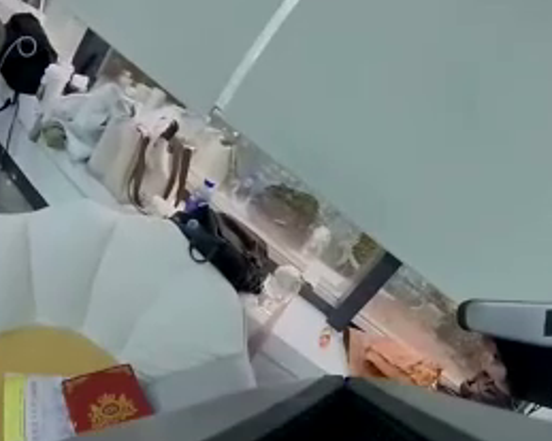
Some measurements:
Tell me the distance from the viewpoint to the book @ (105,397).
[a] 660 millimeters
[b] 1238 millimeters
[a]
Quick one: depth of the surface at (94,39)?
[a] 3022 millimeters
[b] 1386 millimeters
[b]
How far does the surface at (437,139) lie from the point of view of this shot?
[a] 620 millimeters
[b] 928 millimeters
[b]
Between the surface at (75,237) and the surface at (209,145), which is nearer the lens?
[a] the surface at (209,145)
[b] the surface at (75,237)
[b]
What's the depth of the surface at (423,120) in this frame?
[a] 604 millimeters
[b] 934 millimeters
[c] 1446 millimeters
[b]
What depth does the camera see the surface at (293,312) at?
[a] 1174 millimeters
[b] 792 millimeters
[c] 535 millimeters
[d] 1738 millimeters
[a]
